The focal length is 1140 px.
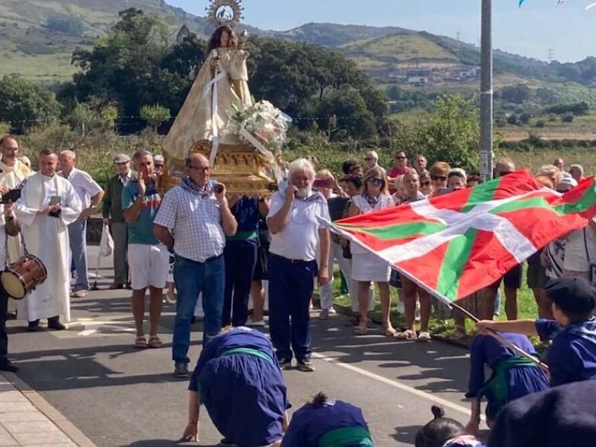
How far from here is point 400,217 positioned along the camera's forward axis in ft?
28.2

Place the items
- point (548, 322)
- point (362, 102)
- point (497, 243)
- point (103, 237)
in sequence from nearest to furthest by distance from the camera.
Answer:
point (548, 322)
point (497, 243)
point (103, 237)
point (362, 102)

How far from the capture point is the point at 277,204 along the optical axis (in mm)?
10381

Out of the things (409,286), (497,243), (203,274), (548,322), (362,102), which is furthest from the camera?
(362,102)

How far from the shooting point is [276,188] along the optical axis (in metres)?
13.0

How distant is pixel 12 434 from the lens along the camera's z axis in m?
7.88

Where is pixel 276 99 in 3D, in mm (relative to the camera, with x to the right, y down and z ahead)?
(-1318, -7640, 70238)

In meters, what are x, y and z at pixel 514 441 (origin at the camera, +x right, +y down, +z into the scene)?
(0.44, 0.44, 2.33)

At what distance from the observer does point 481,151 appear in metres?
14.1

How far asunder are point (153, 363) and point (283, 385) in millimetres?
3758

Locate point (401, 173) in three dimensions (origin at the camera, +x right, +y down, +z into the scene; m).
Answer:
(1.48, -0.71, 16.32)

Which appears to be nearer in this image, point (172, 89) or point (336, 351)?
point (336, 351)

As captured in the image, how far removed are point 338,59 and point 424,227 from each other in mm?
69121

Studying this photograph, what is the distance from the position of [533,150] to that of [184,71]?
84.9 feet

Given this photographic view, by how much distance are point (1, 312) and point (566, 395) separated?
27.7 ft

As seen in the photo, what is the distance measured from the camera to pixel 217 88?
1430cm

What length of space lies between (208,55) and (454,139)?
12.4 metres

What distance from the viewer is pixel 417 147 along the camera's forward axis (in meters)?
26.5

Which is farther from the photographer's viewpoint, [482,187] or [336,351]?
[336,351]

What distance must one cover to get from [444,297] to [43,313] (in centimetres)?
626

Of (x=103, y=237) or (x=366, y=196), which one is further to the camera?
(x=103, y=237)

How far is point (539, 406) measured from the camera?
2.33m

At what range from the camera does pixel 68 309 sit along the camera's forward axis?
1243 cm
